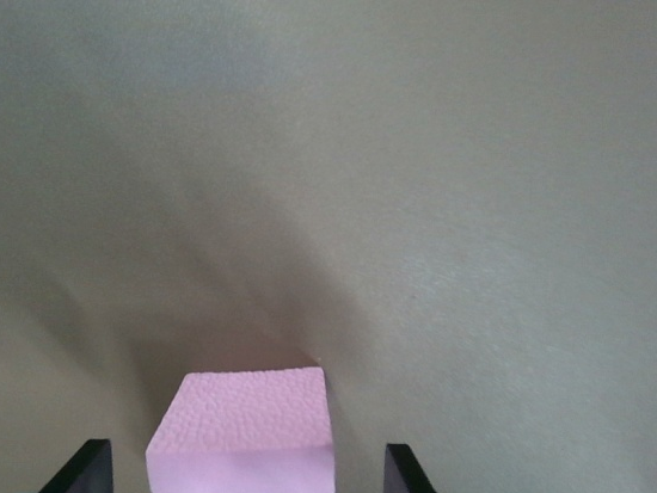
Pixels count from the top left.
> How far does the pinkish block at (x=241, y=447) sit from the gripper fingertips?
About 3.3 cm.
